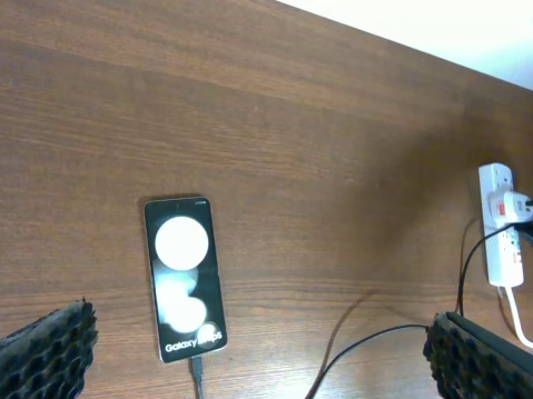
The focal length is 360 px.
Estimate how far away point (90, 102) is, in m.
0.38
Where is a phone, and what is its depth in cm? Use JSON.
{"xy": [177, 217], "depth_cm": 39.0}
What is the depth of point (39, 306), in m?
0.33
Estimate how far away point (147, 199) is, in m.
0.39
